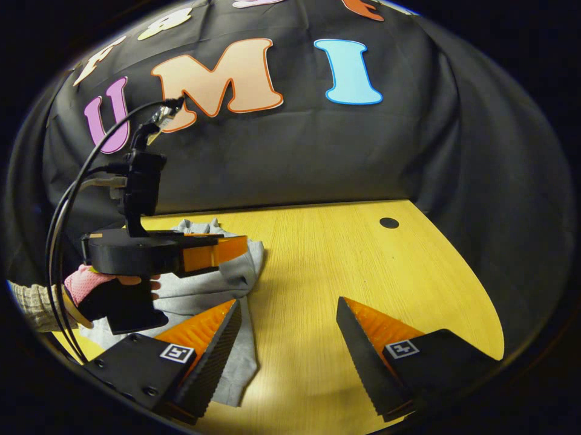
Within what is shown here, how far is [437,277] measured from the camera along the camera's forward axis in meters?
0.274

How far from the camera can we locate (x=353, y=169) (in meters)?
0.511

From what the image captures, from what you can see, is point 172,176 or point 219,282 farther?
point 172,176

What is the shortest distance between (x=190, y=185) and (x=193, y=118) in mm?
234

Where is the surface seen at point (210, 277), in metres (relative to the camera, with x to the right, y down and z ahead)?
(-0.144, 0.123, 0.314)

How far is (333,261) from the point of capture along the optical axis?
36.2cm

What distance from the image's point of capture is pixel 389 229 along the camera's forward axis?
1.406 feet

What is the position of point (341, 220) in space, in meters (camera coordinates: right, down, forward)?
(0.131, 0.009, 0.484)

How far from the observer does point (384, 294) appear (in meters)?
0.272

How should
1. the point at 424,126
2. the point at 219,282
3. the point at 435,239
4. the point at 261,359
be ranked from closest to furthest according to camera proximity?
the point at 261,359
the point at 219,282
the point at 435,239
the point at 424,126

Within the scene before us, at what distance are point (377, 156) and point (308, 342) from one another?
52.9 centimetres

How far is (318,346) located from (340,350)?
3.1 cm

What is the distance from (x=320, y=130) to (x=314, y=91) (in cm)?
13.2

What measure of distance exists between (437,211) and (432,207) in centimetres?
3.8

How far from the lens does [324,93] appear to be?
0.418m

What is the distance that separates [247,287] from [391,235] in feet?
1.109

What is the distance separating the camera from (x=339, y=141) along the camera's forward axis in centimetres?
47.8

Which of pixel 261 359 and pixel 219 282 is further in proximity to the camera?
pixel 219 282

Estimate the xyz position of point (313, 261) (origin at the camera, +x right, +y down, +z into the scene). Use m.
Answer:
(0.046, 0.098, 0.365)

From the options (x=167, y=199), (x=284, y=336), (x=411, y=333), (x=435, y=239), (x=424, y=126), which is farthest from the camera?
(x=167, y=199)

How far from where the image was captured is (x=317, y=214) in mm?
524

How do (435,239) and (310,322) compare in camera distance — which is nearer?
(310,322)

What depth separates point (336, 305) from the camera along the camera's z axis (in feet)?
0.888
